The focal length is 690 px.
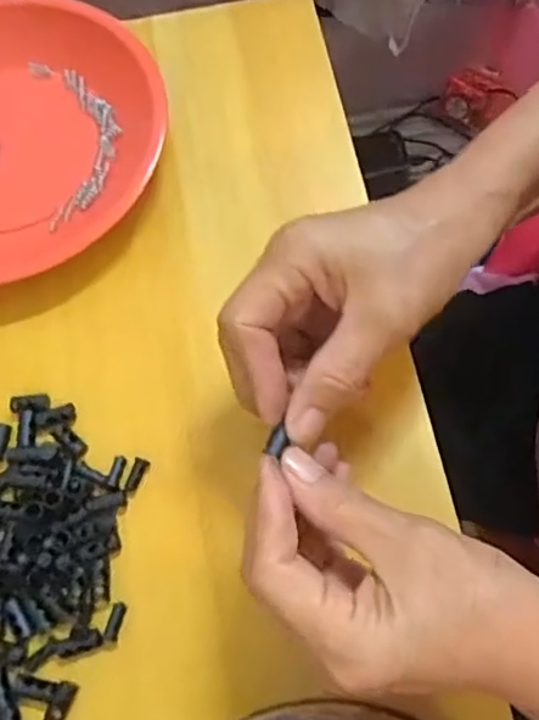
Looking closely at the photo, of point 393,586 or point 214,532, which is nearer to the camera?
point 393,586

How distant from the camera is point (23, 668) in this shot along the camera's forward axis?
33.1 cm

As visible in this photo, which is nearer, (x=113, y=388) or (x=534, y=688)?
(x=534, y=688)

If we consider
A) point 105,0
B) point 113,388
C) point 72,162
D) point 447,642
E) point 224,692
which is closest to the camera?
point 447,642

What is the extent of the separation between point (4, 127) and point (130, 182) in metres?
0.09

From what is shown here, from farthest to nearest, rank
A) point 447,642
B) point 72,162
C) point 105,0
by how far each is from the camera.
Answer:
1. point 105,0
2. point 72,162
3. point 447,642

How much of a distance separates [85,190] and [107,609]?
0.23m

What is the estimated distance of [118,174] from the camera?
41.0cm

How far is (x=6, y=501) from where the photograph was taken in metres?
0.35

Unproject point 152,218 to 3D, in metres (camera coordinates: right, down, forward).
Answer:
(-0.066, -0.082, 0.397)

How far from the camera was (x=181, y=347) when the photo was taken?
0.37 meters

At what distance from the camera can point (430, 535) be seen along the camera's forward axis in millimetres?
259

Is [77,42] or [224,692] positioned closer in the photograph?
[224,692]

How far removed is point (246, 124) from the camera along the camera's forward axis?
0.42 metres

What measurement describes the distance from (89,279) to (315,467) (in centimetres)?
18.1

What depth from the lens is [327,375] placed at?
27.9 centimetres

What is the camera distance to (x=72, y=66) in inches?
17.03

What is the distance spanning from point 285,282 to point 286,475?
77mm

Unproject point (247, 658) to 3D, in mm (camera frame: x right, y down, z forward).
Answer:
(-9, 139, 336)

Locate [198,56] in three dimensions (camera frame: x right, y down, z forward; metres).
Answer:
(-0.044, -0.192, 0.428)

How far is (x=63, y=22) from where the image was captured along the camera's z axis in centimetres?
42.5

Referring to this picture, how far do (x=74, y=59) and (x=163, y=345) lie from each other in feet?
0.66

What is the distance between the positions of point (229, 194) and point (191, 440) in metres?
0.15
